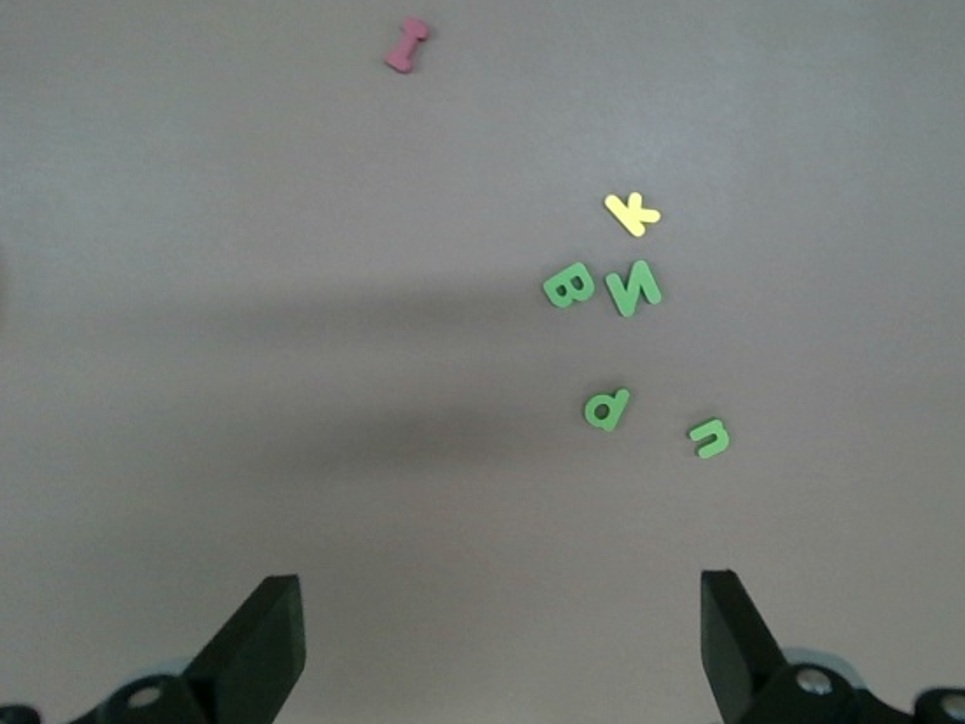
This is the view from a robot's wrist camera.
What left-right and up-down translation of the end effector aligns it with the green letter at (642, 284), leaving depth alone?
3.0 in right; 2.3 in up
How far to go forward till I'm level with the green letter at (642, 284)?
around 11.8 in
